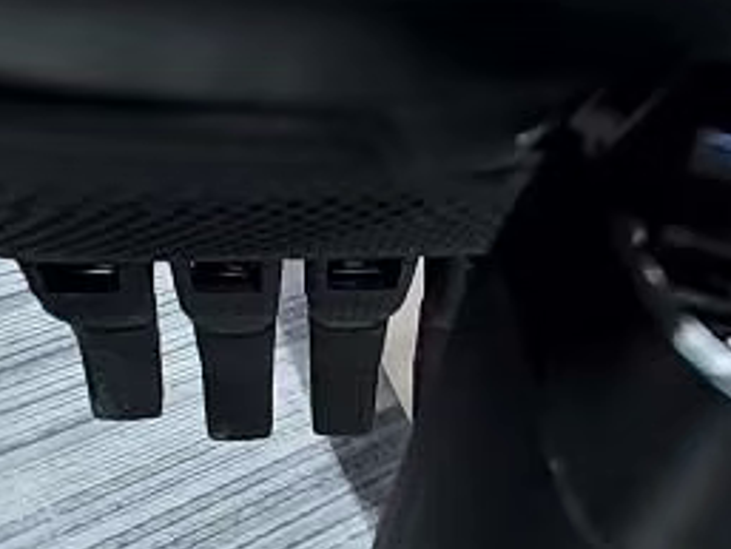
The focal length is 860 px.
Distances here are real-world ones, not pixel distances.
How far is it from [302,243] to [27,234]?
0.090 ft

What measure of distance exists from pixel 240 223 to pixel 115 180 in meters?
0.02

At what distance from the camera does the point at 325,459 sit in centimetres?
65.4

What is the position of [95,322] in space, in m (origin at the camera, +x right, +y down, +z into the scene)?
(-0.045, 0.008, 0.141)

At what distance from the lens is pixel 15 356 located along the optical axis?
595mm

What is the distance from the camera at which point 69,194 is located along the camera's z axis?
0.229ft

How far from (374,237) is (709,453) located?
4.4 cm

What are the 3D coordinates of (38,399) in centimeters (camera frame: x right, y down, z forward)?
(-23.1, 8.8, 59.2)

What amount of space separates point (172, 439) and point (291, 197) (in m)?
0.57

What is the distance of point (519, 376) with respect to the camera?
0.06m

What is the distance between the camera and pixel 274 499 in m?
0.63

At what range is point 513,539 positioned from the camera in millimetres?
60

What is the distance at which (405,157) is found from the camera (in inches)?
2.65

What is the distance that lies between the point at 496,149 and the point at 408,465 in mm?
28

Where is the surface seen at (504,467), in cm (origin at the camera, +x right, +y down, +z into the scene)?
(1.0, 1.4, 6.1)

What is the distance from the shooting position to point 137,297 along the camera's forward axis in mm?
132

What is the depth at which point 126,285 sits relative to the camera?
127 millimetres
